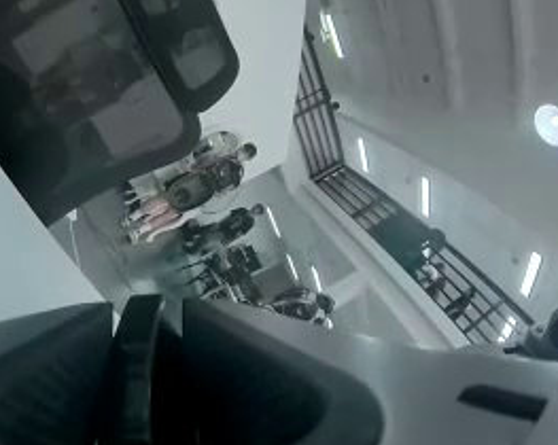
**Question:** I need the depth offset of the surface at x=325, y=185 relative to the surface at x=177, y=20, please.
**Answer:** 5.70m

**Question:** I need the depth offset of the surface at x=380, y=64 relative to the surface at x=149, y=66, please.
**Answer:** 5.56m

**Question:** I need the depth offset of the surface at x=264, y=225 relative to the surface at x=15, y=185, please.
**Answer:** 5.20m

**Question:** What distance separates the surface at x=440, y=87 from the camera?
**Answer:** 5.67m

